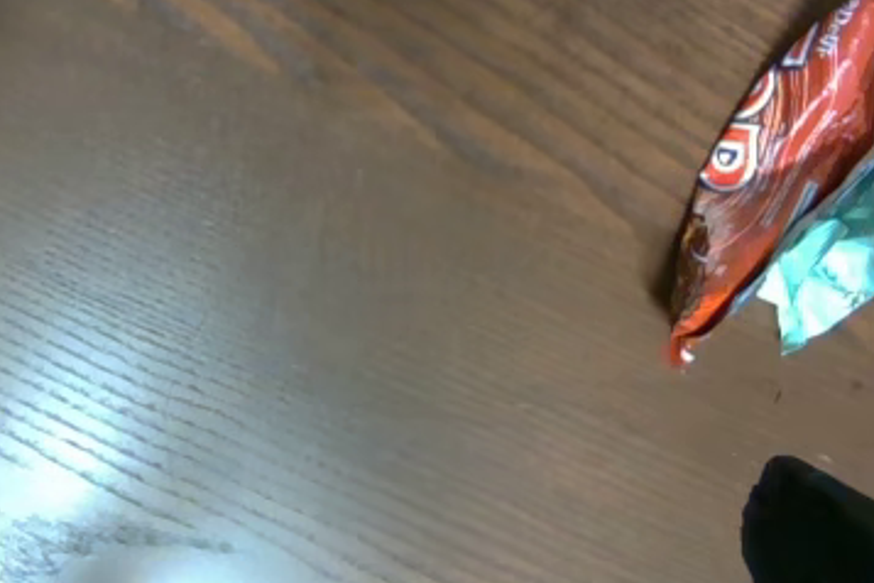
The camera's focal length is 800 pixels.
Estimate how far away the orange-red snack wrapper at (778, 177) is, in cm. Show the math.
Physical size ≈ 4.6 cm
Opposite edges: (728, 129), (811, 209)
Size in the image = √((811 - 728)² + (209 - 129)²) = 115 px
Distance = focal length · physical size / size in the image = 800 · 4.6 / 115 = 32.0 cm
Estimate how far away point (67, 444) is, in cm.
31.4
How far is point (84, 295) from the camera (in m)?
0.31
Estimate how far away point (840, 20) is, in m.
0.30
